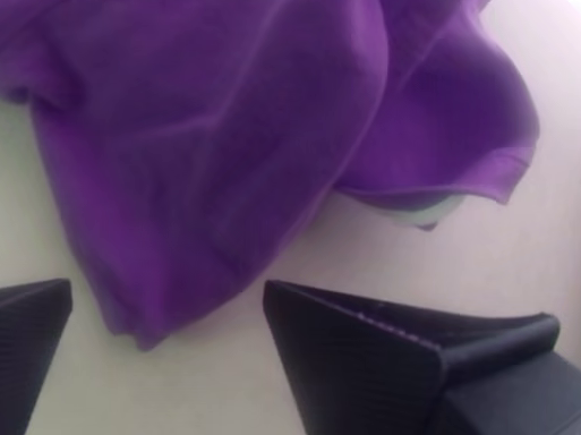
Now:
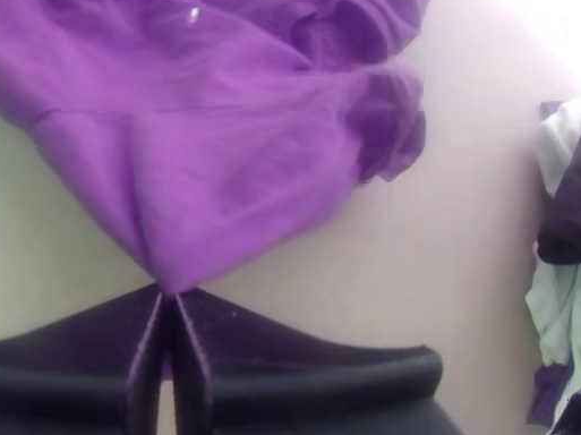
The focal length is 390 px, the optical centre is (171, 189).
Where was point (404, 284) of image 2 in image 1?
hidden
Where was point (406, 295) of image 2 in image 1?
hidden
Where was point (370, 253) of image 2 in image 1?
hidden
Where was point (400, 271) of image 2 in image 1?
hidden
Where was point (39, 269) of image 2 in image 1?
out of view
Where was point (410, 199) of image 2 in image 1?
[489, 253]
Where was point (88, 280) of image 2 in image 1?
hidden
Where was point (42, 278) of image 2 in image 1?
out of view
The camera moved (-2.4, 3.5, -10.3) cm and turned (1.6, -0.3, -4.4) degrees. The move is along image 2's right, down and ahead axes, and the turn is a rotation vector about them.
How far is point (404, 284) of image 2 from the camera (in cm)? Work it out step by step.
In image 1: hidden, so can't triangulate
Depth ≈ 21.9 cm
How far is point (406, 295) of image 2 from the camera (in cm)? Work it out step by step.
In image 1: hidden, so can't triangulate
Depth ≈ 21.8 cm
